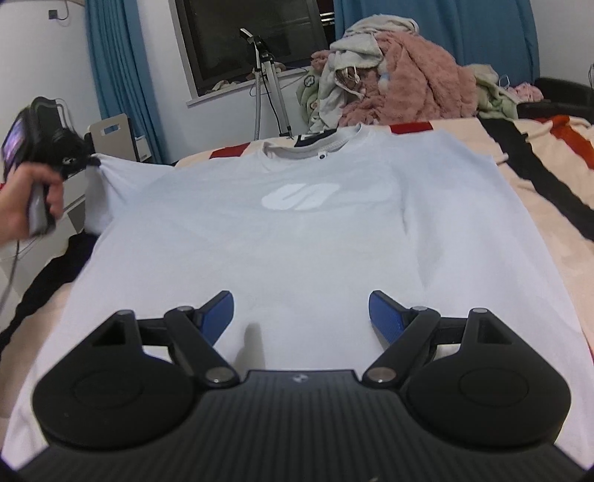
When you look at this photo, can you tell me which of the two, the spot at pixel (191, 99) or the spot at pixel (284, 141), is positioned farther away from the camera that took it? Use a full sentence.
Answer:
Between the spot at pixel (191, 99) and the spot at pixel (284, 141), the more distant from the lens is the spot at pixel (191, 99).
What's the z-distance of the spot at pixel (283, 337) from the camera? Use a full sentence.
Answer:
The z-distance from the camera to the spot at pixel (283, 337) is 18.1 centimeters.
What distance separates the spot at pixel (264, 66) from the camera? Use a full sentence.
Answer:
The camera sees the spot at pixel (264, 66) at a depth of 121.7 centimeters.
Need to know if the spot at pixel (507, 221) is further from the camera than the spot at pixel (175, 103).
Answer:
Nope
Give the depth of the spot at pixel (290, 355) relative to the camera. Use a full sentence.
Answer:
The range from the camera to the spot at pixel (290, 355) is 16.8 centimeters.
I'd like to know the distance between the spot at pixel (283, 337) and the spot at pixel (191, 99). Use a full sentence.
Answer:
The estimated distance from the spot at pixel (191, 99) to the spot at pixel (283, 337) is 190.1 centimeters.
